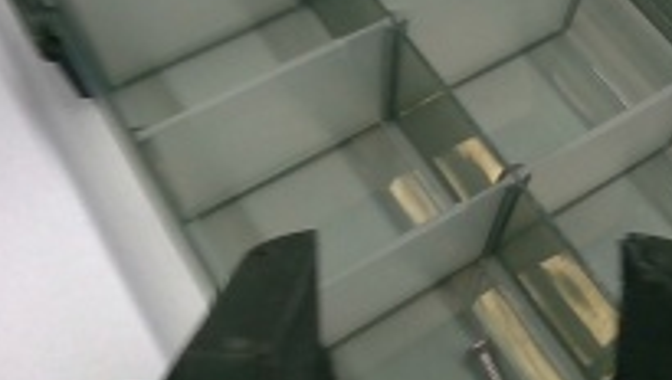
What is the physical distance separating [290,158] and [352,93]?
25 millimetres

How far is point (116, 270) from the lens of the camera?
18.8 cm

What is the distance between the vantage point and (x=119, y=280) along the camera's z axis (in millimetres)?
186

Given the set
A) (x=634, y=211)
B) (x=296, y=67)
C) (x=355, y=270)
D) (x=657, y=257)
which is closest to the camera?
(x=657, y=257)

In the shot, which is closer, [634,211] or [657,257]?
[657,257]

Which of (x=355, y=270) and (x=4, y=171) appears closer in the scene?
(x=355, y=270)

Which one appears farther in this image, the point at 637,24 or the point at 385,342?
the point at 637,24

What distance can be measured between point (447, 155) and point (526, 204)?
3.3 cm

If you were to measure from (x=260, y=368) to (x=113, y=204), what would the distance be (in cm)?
13.9

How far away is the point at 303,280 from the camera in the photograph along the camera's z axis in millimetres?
84

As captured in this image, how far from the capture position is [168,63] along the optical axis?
215mm

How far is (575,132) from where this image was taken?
200 millimetres

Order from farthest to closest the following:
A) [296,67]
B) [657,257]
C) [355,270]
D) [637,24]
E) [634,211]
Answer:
[637,24], [634,211], [296,67], [355,270], [657,257]

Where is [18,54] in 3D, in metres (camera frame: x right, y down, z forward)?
(-0.092, -0.039, 0.221)

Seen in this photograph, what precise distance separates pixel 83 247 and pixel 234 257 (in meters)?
0.04

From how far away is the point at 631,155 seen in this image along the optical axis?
18.1 cm

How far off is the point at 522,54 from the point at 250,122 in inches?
3.56

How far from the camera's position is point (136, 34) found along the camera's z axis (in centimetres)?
20.0

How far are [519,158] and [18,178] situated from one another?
5.37 inches

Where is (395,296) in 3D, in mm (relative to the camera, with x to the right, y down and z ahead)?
(14, 26, 169)

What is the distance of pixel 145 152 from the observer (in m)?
0.16

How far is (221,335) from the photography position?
0.07 metres

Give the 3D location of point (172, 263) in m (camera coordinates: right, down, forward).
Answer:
(-0.042, 0.019, 0.188)
